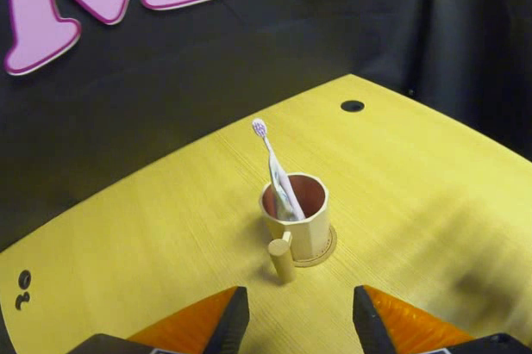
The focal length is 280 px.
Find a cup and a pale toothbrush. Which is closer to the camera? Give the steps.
Cup: pixel (301, 244), depth ~ 31.5 cm
Pale toothbrush: pixel (290, 212), depth ~ 28.4 cm
Comparison: 28.4 < 31.5
Closer: pale toothbrush
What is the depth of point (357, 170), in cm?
47.5
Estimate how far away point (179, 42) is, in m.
0.364
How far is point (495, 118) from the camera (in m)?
0.707
